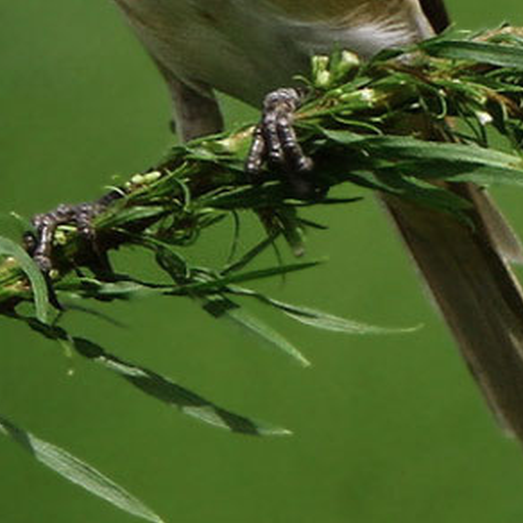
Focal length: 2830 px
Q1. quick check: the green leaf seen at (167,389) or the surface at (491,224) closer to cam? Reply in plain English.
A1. The green leaf seen at (167,389) is nearer.

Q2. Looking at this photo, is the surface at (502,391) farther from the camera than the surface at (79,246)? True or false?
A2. True

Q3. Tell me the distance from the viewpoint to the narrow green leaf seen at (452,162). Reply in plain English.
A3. Estimated at 36.1 centimeters.

